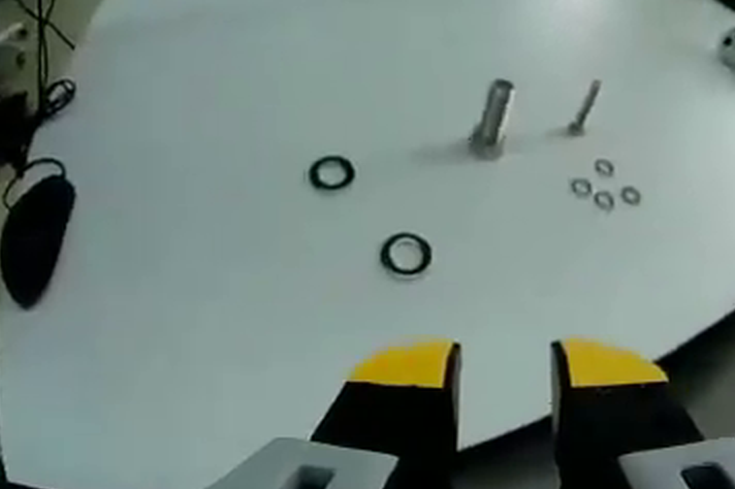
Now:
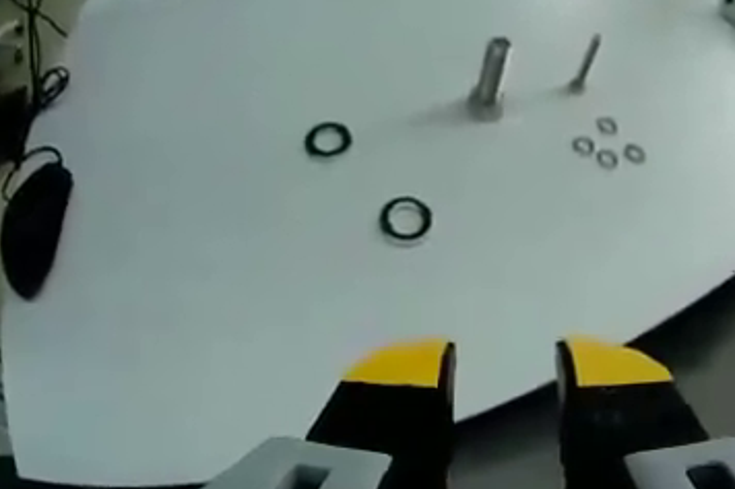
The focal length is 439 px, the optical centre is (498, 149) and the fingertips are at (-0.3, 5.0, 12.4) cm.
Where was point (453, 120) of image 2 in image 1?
[455, 158]
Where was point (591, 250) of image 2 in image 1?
[588, 289]
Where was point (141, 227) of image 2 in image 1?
[142, 247]
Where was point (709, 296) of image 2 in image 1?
[704, 333]
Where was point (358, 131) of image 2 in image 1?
[361, 165]
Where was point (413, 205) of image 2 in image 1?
[413, 241]
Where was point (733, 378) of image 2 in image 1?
[727, 415]
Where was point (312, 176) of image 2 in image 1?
[315, 207]
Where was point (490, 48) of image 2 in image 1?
[492, 89]
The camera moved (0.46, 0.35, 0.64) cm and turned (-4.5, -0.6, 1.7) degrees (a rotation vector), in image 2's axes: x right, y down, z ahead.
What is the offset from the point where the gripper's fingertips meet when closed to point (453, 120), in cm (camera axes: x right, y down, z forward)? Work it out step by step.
In image 1: (455, 158)
Lens distortion: small
With the camera's turn undone = (455, 158) rotated by (4.5, 0.6, -1.7) degrees = (459, 125)
Disparity in x = 459 - 453 = 6 px, too small to triangulate
Depth by eye: about 34.5 cm
Right of the camera = (x - centre x) * depth / focal length = (453 - 498) * 34.5 / 439 = -3.5 cm
Down from the camera = (y - centre y) * depth / focal length = (120 - 149) * 34.5 / 439 = -2.3 cm
Offset = (right, down, depth) - fingertips = (-3.5, -2.3, 34.5) - (-0.3, 5.0, 12.4) = (-3.2, -7.3, 22.1) cm
Would the fingertips close on that exact spot? no
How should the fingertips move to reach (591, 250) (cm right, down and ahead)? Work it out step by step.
In image 1: (588, 289)
Lens distortion: small
With the camera's turn undone = (588, 289) rotated by (4.5, 0.6, -1.7) degrees = (594, 249)
Disparity in x = 594 - 591 = 3 px, too small to triangulate
Depth by eye: about 29.5 cm
Right of the camera: about 6.4 cm
Down from the camera: about 7.0 cm
Offset = (right, down, depth) - fingertips = (6.4, 7.0, 29.5) - (-0.3, 5.0, 12.4) = (6.7, 2.0, 17.1) cm
Would the fingertips close on that exact spot? no
